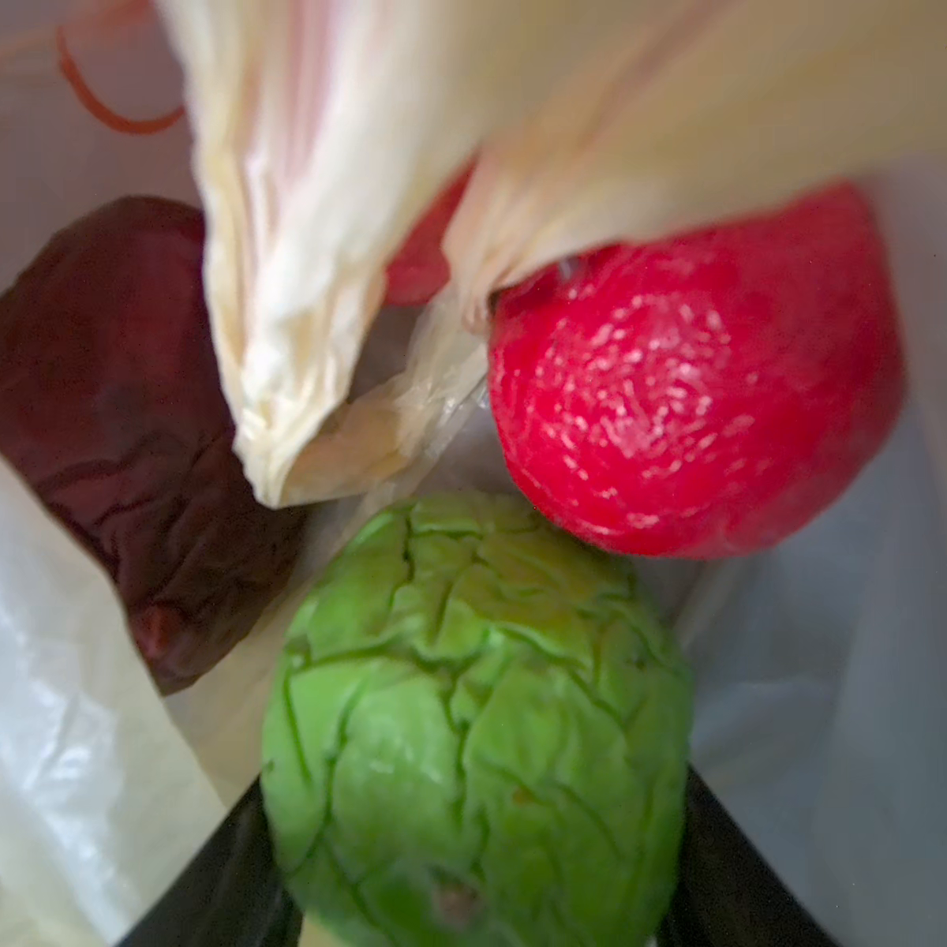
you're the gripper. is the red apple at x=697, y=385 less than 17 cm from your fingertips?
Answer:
yep
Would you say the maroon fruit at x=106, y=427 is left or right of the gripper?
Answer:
left
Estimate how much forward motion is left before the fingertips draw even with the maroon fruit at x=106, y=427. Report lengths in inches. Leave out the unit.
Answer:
0.7
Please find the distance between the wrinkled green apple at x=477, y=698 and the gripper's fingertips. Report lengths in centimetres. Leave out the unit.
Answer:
4.2
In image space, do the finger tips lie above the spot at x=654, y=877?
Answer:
yep
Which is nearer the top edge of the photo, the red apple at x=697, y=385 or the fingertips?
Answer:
the red apple at x=697, y=385
